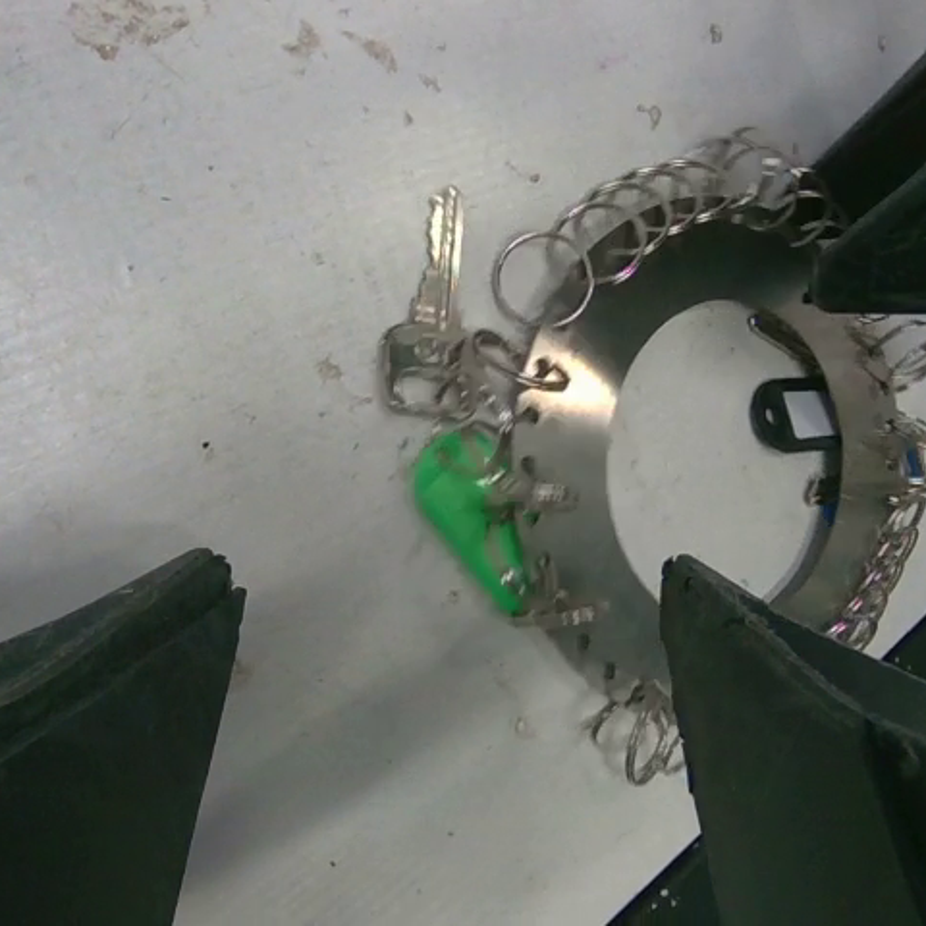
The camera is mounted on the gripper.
Right now, the green key located at <450, 481> is 39 mm from the gripper tips.
